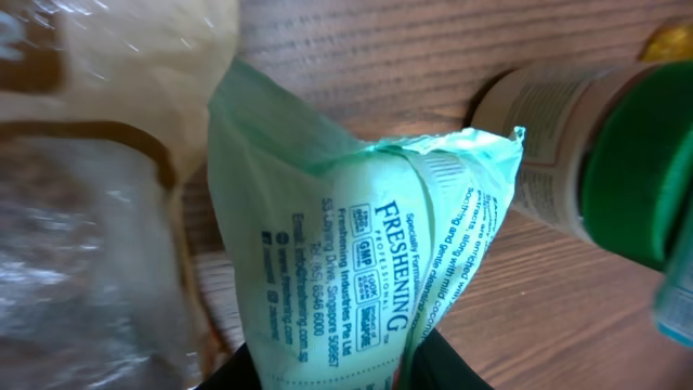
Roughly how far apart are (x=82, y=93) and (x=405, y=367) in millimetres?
125

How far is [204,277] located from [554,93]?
15.6 centimetres

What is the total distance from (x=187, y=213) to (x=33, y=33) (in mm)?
71

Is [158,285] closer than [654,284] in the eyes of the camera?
Yes

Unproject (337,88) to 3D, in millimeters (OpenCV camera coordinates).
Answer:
(-4, -43, 139)

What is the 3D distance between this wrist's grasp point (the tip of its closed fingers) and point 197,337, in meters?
0.09

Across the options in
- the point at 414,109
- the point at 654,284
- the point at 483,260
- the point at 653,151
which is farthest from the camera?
the point at 654,284

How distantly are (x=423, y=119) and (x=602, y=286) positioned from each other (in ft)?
0.65

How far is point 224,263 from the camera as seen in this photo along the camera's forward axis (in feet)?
0.48

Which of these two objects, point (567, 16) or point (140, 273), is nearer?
point (140, 273)

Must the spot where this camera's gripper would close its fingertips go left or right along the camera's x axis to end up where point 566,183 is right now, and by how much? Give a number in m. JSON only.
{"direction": "right", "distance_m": 0.078}

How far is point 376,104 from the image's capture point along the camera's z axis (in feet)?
0.48

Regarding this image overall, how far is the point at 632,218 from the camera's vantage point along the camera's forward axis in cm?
10.7

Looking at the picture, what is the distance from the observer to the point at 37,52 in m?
0.10

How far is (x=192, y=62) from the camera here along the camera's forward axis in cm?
11.9

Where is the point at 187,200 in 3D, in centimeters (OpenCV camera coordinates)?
(-6.1, 0.2, 13.3)

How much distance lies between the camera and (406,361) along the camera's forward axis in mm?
64

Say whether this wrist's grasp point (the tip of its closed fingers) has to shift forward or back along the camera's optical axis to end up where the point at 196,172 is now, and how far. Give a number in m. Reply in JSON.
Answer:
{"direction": "forward", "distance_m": 0.036}

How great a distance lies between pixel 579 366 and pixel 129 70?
34.1 centimetres

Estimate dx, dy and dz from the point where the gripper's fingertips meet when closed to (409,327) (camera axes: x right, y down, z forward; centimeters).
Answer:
(1.1, -1.2, -3.6)

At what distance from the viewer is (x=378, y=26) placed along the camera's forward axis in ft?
0.45

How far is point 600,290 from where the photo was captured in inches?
9.73

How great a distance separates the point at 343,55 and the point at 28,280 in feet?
0.46

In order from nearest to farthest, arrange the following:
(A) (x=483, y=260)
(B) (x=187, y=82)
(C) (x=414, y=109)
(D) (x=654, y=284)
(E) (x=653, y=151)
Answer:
(E) (x=653, y=151) < (B) (x=187, y=82) < (C) (x=414, y=109) < (A) (x=483, y=260) < (D) (x=654, y=284)

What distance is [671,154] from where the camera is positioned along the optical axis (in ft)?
0.32

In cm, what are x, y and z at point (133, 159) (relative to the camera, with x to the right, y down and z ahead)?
(-7.5, -1.3, 12.3)
